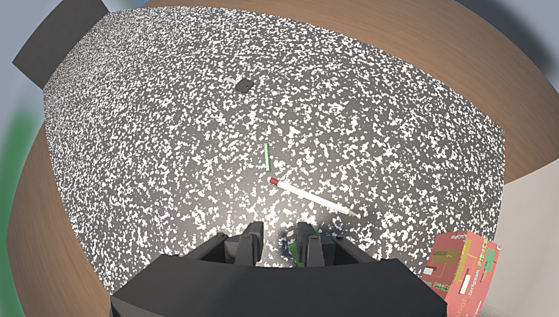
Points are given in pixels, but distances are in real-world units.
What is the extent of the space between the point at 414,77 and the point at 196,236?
0.45 metres

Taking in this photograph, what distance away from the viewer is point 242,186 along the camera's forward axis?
0.26 m

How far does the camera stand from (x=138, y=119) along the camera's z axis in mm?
332

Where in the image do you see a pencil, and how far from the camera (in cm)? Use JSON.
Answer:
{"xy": [312, 197], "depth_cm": 24.3}

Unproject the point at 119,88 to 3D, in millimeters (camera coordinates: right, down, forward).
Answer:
(-402, -177, 384)

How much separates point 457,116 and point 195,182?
1.495 ft

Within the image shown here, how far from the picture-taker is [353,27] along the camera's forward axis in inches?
61.55

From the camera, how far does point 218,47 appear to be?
377 mm

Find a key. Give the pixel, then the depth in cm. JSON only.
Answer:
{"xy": [242, 84], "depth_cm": 32.3}

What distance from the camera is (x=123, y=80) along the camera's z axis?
39.2cm

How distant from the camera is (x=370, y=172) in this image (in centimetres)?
25.3

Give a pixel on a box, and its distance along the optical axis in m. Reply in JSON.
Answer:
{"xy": [461, 271], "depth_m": 0.133}

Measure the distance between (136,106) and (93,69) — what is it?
44.7 centimetres

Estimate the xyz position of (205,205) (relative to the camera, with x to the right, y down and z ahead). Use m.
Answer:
(-0.100, 0.064, 0.259)

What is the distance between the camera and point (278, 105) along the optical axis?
0.995ft

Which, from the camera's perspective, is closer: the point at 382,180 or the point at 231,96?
the point at 382,180

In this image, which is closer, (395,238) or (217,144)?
(395,238)

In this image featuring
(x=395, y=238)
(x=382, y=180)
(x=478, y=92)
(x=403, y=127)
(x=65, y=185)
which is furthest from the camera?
(x=478, y=92)

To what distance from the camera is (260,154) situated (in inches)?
10.93

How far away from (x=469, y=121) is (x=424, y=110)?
0.11 m
